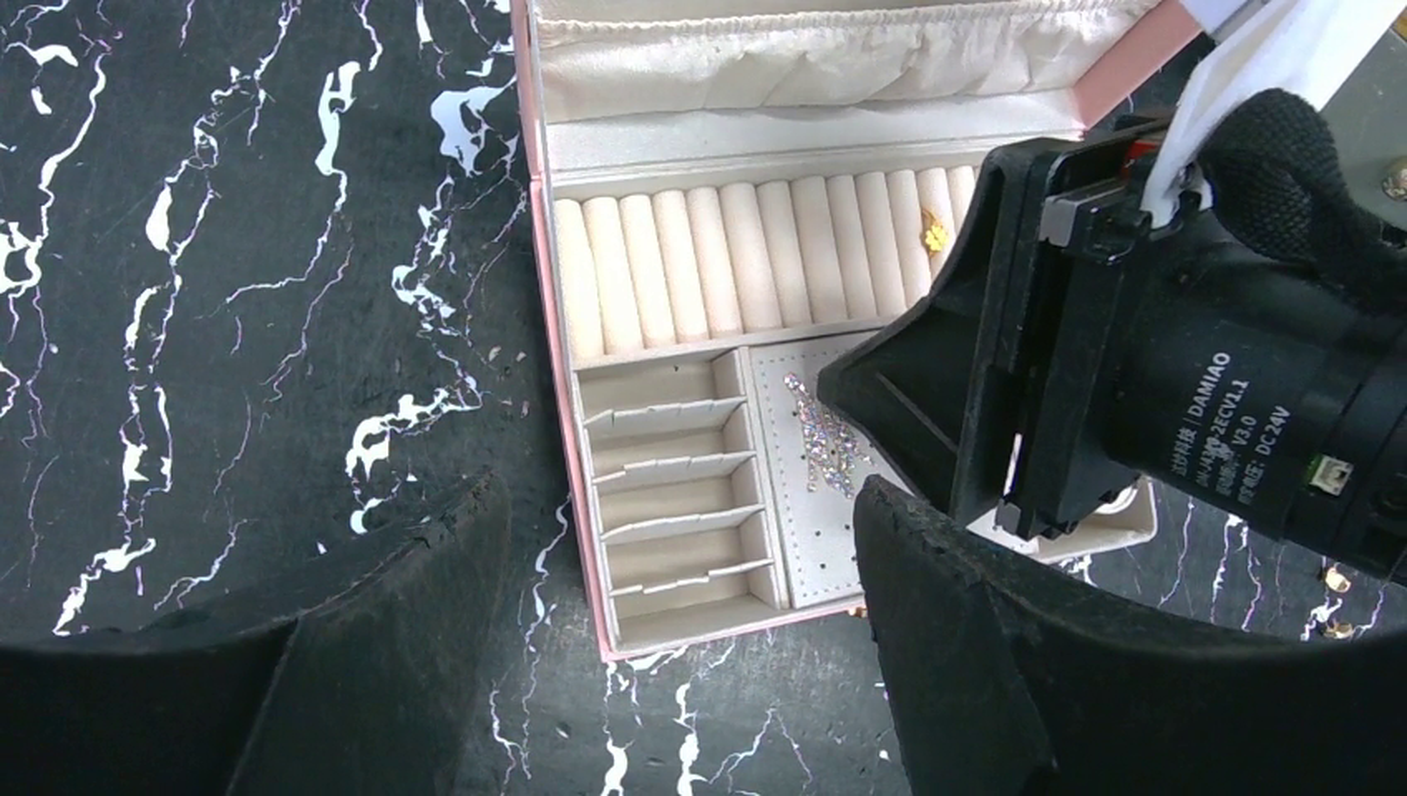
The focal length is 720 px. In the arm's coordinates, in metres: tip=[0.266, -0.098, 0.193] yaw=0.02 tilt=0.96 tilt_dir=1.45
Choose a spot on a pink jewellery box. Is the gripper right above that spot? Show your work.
Pink jewellery box: pixel (759, 133)
Spot straight below the gripper: (622, 474)
Error right in the picture: about 0.050 m
Error up in the picture: about 0.126 m
Picture right, in the arm's axes = (cos(yaw), sin(yaw)) = (cos(0.02), sin(0.02)) = (1.000, 0.020)
Picture up, in the arm's axes = (-sin(yaw), cos(yaw)) = (-0.020, 1.000)
Move = error right * picture right + error up * picture up = 0.050 * (1.000, 0.020) + 0.126 * (-0.020, 1.000) = (0.047, 0.127) m
New position = tip + move = (0.266, -0.098) + (0.047, 0.127) = (0.313, 0.029) m
Length of the move = sqrt(0.047^2 + 0.127^2) = 0.135 m
Lined up (within 0.02 m)? 0.135 >= 0.02, so no
